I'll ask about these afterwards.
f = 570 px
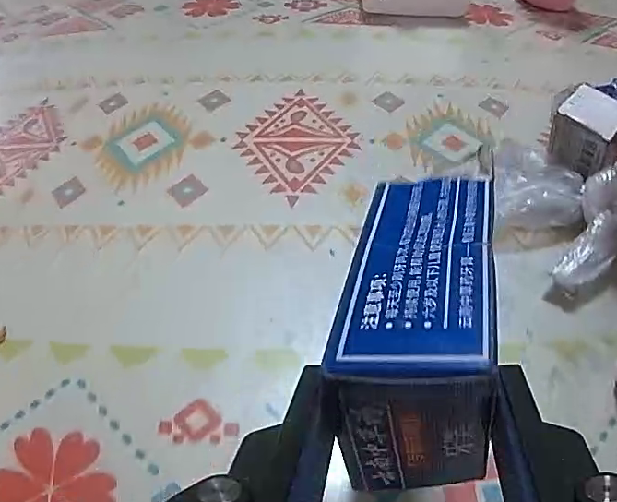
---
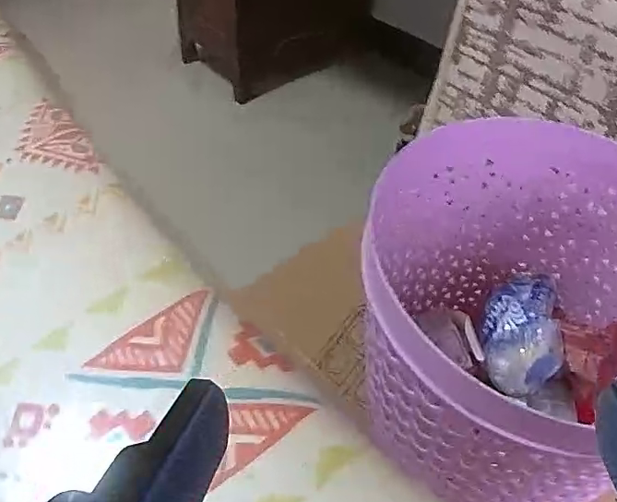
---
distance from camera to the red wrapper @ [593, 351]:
330 millimeters
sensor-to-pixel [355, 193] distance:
1416 millimeters
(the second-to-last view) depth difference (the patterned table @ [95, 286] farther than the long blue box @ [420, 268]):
130 millimeters
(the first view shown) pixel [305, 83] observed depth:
375 millimeters
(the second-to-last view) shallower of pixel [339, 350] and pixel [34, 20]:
pixel [339, 350]
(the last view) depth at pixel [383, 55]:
1870 millimeters
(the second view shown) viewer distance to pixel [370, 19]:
1799 millimeters
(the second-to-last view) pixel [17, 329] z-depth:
236 millimeters
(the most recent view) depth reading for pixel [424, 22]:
1662 millimeters
